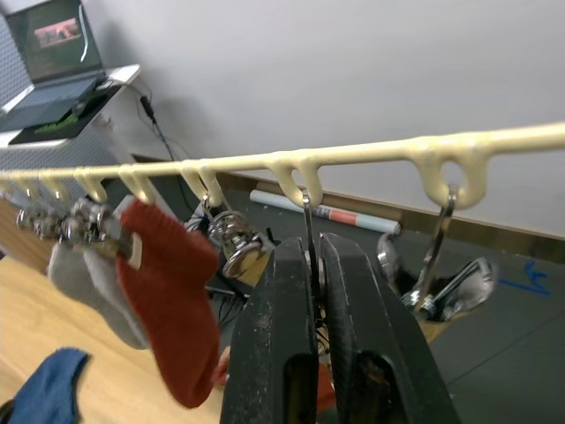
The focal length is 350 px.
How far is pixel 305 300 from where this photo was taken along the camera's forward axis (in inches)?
2.68

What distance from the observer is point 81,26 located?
1.02 m

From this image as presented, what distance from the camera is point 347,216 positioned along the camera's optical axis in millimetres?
1109

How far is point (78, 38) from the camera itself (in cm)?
103.4

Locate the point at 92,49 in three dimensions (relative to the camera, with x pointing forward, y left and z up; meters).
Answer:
(1.033, 0.577, 0.483)

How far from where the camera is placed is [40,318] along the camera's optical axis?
0.51m

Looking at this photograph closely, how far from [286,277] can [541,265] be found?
112.7 cm

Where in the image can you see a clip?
(305,207)

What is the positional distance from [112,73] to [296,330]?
1.20m

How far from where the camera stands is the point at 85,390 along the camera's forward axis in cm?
40.1

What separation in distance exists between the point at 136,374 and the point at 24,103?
1.05m

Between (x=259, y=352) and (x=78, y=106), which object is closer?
(x=259, y=352)

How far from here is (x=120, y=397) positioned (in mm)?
384

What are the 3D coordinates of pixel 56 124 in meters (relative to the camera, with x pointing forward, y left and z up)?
(0.954, 0.631, 0.239)

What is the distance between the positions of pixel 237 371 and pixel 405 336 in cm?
3.1

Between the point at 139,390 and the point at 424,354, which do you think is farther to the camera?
the point at 139,390

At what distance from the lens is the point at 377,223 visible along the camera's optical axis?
107.8cm
